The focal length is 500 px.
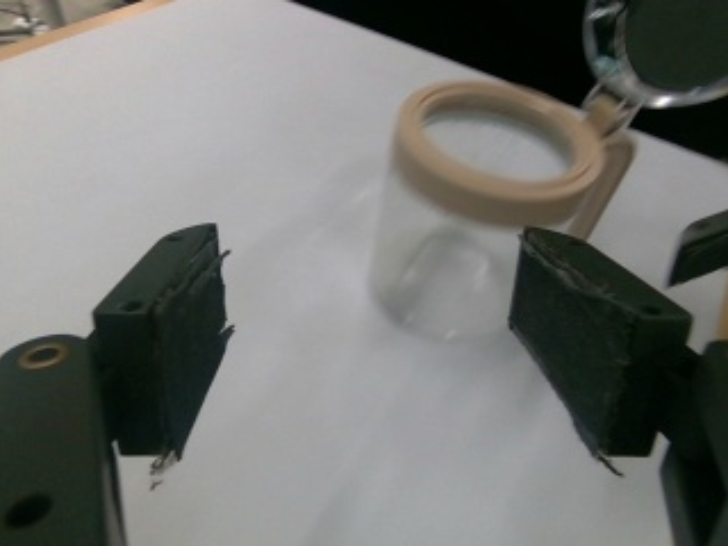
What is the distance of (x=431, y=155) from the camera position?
17.7 centimetres

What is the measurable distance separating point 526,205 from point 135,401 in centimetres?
13.9

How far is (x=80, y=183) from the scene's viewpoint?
0.929 ft

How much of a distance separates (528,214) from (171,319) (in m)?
0.134

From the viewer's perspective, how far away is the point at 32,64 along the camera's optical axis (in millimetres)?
364

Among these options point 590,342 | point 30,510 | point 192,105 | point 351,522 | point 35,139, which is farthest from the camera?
point 192,105

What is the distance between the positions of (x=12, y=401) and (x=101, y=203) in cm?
24.4

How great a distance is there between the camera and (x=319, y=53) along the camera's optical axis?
0.424 m

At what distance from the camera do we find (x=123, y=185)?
0.285m

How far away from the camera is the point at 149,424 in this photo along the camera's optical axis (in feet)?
0.245

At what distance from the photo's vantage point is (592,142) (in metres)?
0.195

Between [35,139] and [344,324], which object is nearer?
[344,324]

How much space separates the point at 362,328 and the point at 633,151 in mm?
142

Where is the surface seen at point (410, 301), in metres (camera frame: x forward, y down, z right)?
(0.236, 0.013, 0.022)

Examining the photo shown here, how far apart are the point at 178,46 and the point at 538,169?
1.123ft

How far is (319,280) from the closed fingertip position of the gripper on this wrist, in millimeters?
145

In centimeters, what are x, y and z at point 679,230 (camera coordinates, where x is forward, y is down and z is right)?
(31.9, -2.6, 19.7)

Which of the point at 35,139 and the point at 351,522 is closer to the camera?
the point at 351,522

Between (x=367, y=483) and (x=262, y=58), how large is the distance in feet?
1.150

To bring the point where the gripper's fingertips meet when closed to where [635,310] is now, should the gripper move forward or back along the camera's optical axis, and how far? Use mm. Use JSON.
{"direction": "back", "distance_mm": 39}

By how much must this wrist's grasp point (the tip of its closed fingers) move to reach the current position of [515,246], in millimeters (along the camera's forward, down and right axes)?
(73, -12, 52)

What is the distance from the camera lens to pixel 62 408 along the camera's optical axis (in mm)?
59

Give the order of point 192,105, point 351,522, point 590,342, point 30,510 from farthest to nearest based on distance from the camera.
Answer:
point 192,105 → point 351,522 → point 590,342 → point 30,510

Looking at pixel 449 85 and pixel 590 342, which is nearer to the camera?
pixel 590 342

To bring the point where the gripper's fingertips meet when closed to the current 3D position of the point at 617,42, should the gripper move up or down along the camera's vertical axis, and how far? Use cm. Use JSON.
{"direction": "up", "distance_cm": 9.3}

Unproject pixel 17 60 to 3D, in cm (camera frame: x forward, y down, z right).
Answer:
(36.7, -16.6, -27.0)

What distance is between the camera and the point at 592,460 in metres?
0.209
